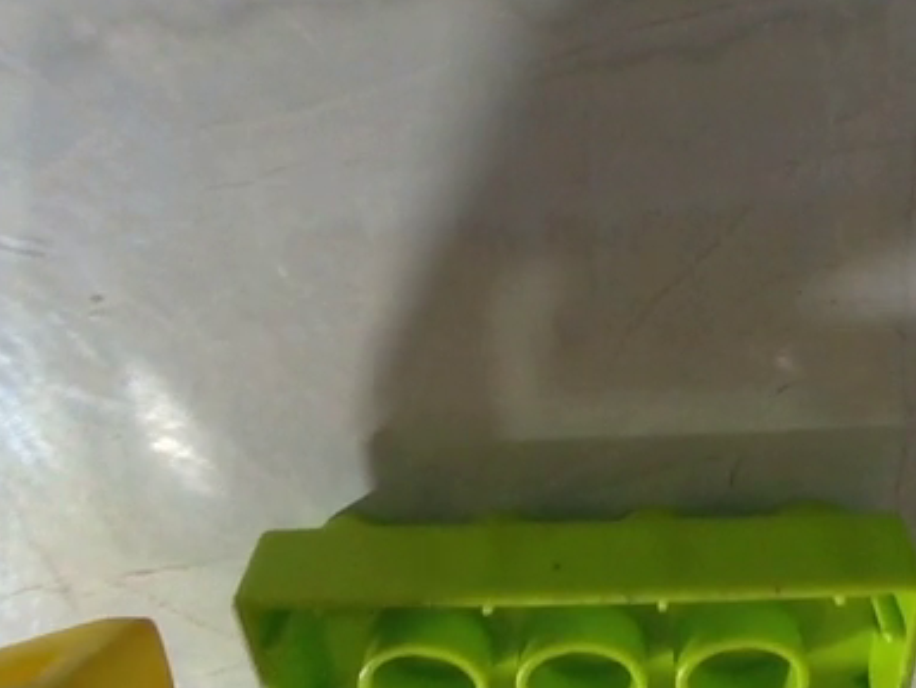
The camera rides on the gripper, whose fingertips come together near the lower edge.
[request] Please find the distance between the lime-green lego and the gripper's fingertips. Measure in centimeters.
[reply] 0.8 cm
